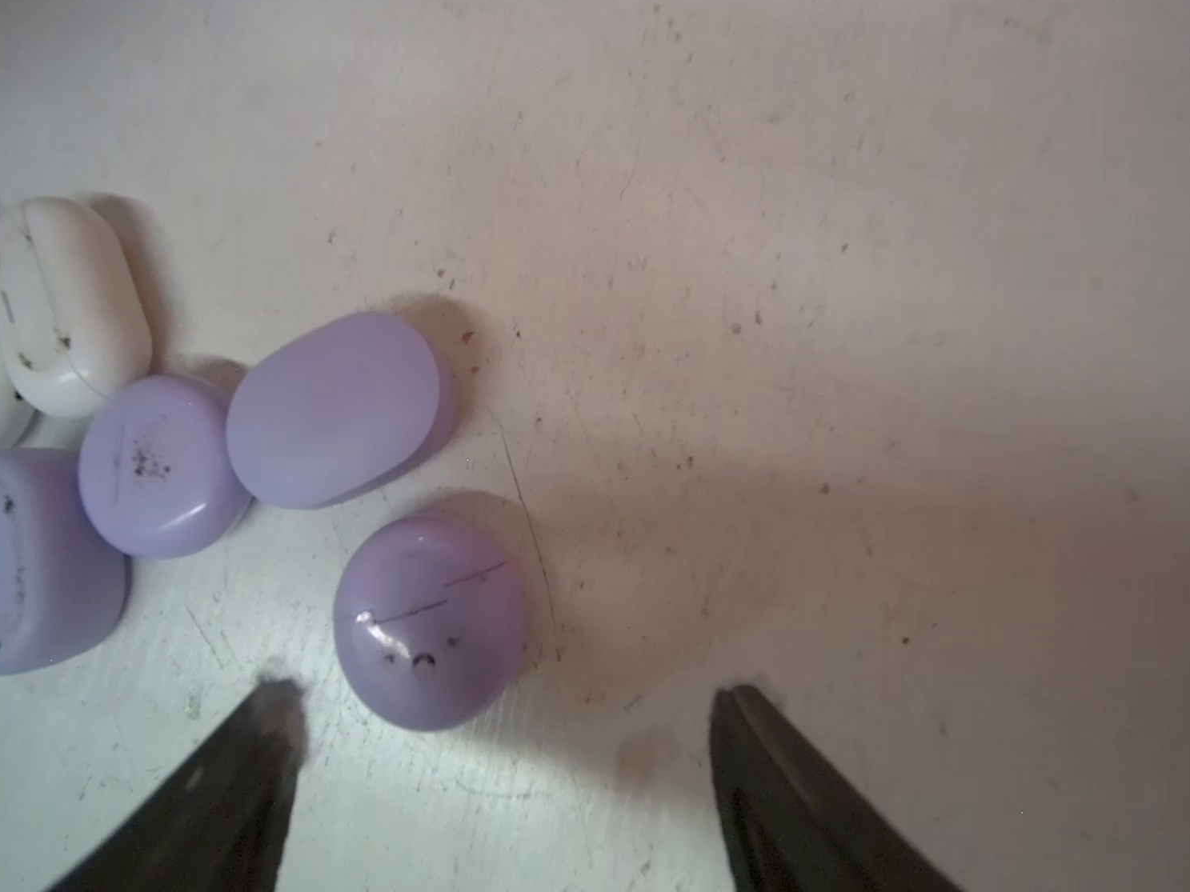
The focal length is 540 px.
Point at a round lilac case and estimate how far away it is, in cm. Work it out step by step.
Location: (166, 497)
Endpoints: (138, 382), (179, 556)
Apparent span = sqrt((179 - 138)^2 + (556 - 382)^2) = 179 px
Physical span ≈ 4.7 cm
Depth = focal length * physical span / apparent span = 540 * 4.7 / 179 = 14.2 cm
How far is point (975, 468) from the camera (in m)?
0.136
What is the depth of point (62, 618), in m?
0.145
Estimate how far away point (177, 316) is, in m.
0.174
